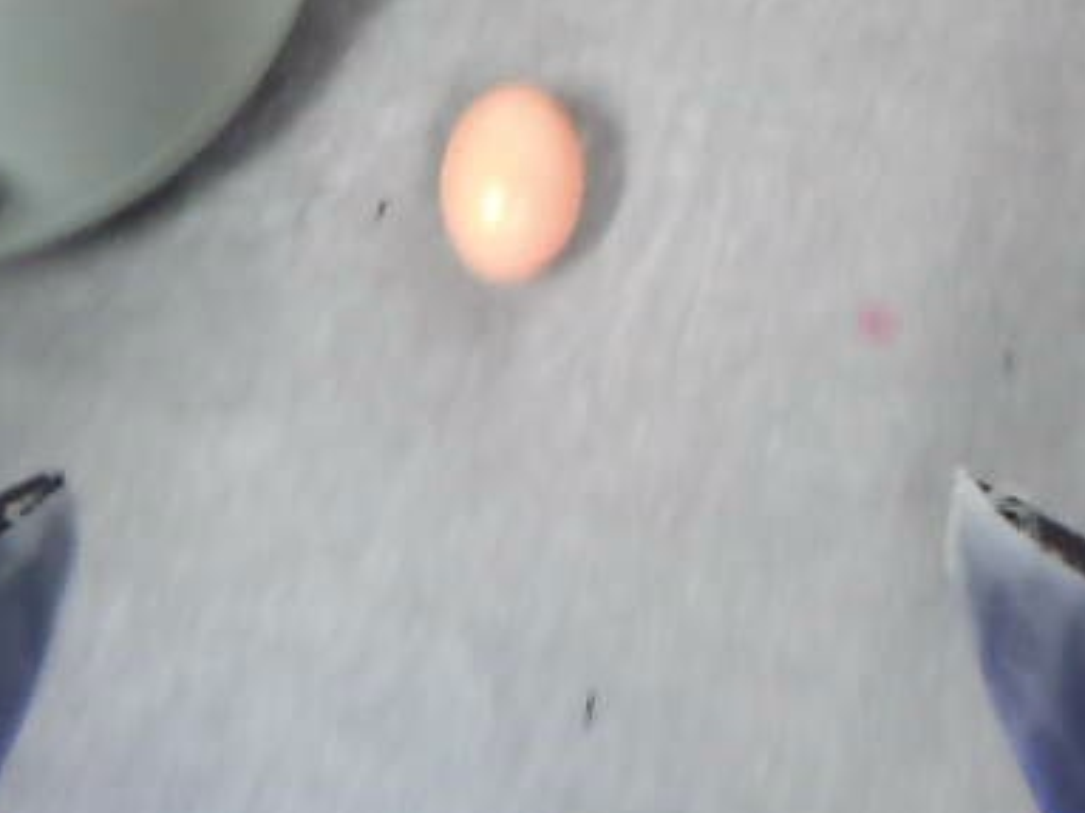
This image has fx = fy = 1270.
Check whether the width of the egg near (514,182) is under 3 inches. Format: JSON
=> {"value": true}
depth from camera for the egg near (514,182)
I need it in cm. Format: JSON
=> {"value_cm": 36.3}
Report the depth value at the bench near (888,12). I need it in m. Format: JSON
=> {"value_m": 0.397}
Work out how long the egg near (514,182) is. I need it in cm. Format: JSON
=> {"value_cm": 6.0}
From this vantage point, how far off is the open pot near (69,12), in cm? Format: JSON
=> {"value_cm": 33.2}
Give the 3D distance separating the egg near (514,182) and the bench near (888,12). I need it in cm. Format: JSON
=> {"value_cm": 13.2}
